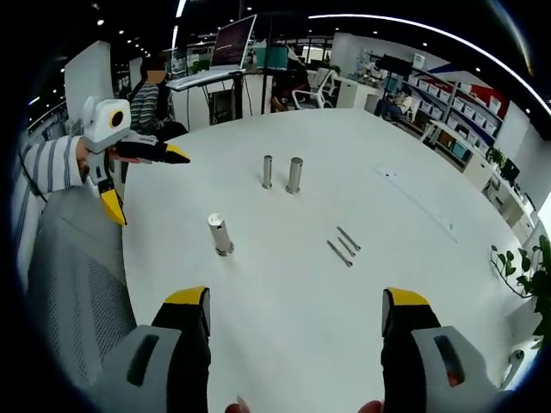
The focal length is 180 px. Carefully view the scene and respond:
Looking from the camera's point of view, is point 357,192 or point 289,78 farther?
point 289,78

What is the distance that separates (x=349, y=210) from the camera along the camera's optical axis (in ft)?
1.027

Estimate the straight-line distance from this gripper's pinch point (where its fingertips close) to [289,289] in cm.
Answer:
9.1

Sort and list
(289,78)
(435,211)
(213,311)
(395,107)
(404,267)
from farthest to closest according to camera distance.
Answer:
(395,107), (289,78), (435,211), (404,267), (213,311)

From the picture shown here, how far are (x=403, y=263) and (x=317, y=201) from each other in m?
0.186

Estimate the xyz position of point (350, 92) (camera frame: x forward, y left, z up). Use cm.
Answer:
(275.2, -119.7, 220.6)

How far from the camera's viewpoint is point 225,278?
0.210m

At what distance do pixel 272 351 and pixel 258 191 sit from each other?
25.6cm

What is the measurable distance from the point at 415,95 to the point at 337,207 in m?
5.574

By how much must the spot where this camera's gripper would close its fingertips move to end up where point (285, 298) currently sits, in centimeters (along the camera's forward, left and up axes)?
(7.5, 0.6, -4.4)

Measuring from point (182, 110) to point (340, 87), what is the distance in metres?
2.887

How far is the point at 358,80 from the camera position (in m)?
3.707

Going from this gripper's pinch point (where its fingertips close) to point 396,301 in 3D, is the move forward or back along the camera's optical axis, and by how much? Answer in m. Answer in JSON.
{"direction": "back", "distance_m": 0.059}

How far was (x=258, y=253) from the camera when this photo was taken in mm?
240

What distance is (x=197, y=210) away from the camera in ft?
0.919

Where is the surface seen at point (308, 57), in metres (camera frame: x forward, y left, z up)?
(4.110, -0.664, 4.703)

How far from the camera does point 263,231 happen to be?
0.265 meters

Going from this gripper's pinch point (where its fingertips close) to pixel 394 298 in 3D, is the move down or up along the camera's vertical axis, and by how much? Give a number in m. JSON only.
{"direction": "up", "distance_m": 0.019}

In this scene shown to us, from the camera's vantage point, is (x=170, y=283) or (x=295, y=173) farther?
(x=295, y=173)

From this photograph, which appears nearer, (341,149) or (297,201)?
(297,201)

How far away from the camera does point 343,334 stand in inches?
6.75

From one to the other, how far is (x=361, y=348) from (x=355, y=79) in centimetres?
587.2

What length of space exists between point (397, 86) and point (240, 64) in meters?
3.905

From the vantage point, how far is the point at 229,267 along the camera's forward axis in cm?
22.1

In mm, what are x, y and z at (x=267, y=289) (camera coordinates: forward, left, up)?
(206, 24, -97)

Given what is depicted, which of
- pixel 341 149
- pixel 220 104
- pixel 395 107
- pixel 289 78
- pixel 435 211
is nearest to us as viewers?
pixel 435 211

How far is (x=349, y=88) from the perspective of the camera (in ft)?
8.972
